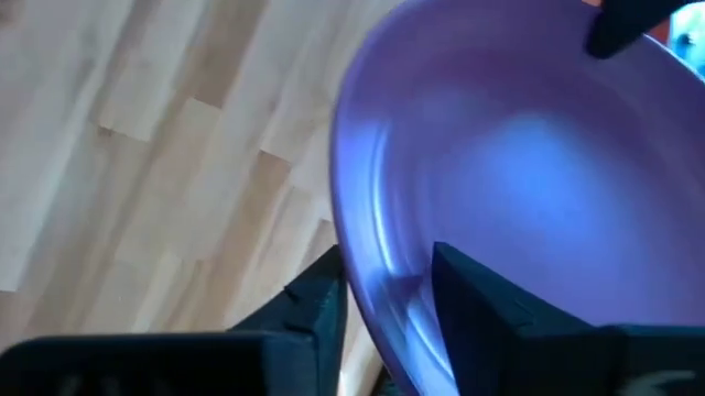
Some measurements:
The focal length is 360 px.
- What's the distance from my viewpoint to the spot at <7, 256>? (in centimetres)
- 26.8 cm
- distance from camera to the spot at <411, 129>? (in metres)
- 0.128 m
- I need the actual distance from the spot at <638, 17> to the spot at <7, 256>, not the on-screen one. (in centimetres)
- 41.8 cm
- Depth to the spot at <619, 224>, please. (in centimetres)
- 15.4 cm
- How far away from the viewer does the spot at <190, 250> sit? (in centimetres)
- 33.4 cm
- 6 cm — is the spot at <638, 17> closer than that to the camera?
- nope
